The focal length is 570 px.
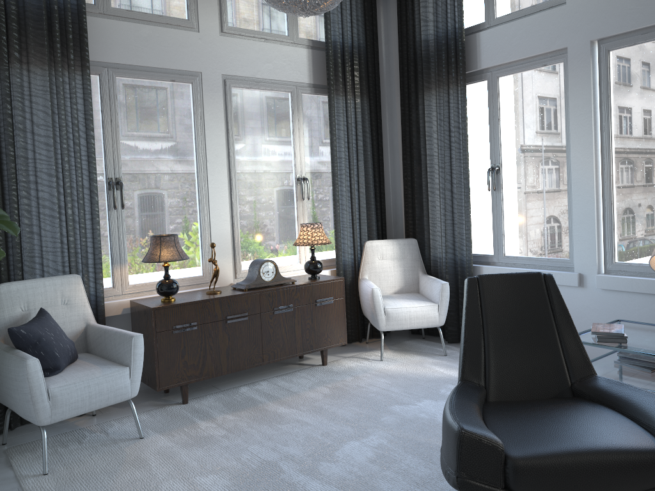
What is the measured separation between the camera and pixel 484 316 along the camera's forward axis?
92.4 inches

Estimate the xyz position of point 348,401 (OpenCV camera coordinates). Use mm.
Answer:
(120, 1028, 3266)

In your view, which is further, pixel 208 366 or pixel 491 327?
pixel 208 366

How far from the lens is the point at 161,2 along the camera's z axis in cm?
375

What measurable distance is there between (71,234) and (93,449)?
1179 mm

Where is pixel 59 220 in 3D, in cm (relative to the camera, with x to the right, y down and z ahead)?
(-152, -1, 320)

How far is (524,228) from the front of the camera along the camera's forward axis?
4.09 meters

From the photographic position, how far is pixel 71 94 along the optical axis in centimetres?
327

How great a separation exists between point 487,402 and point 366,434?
0.79 m

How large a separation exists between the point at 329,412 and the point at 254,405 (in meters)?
0.47

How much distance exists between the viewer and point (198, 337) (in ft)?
11.0

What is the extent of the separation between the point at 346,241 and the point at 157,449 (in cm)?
223

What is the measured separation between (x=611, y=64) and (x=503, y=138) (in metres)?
0.89

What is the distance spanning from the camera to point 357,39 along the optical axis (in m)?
4.61

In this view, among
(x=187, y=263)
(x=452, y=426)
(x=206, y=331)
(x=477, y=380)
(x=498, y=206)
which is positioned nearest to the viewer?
(x=452, y=426)

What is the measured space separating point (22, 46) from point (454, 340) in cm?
351

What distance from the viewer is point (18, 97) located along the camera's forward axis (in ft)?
10.2

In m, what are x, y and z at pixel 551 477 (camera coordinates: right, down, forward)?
(0.68, 0.78, 1.73)

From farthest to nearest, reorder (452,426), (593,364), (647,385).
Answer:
(593,364), (647,385), (452,426)

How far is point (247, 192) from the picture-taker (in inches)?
163

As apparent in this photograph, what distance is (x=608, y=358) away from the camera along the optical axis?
3.05 m

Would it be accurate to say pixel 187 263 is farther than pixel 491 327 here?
Yes

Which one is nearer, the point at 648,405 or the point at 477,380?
the point at 648,405
